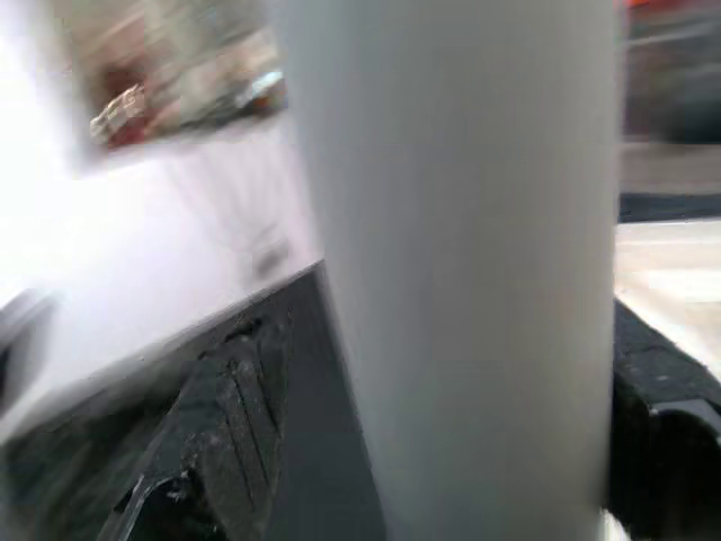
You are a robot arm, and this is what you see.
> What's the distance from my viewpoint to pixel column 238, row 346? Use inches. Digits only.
3
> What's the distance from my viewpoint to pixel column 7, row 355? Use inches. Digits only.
8
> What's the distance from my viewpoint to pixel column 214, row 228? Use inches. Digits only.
32
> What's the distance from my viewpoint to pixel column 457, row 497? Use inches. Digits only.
2
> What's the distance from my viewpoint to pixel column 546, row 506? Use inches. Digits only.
2
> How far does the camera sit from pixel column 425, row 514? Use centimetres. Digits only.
6
